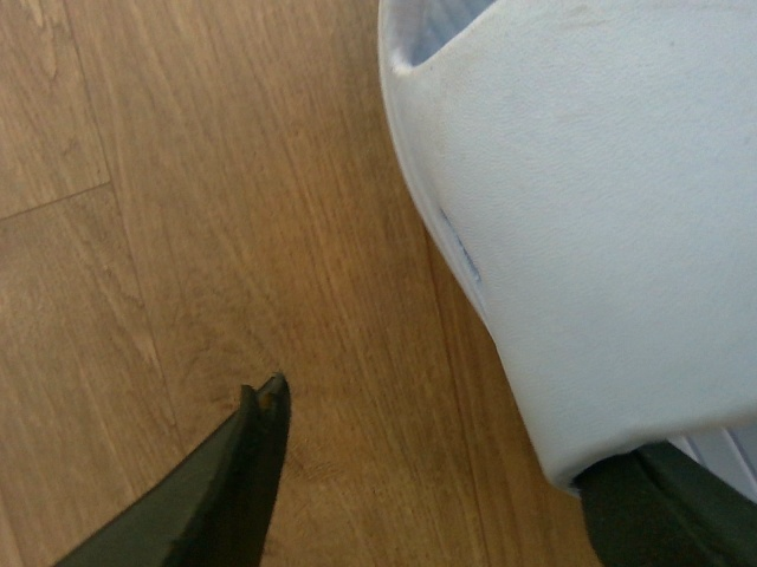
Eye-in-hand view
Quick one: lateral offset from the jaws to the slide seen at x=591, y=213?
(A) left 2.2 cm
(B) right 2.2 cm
B
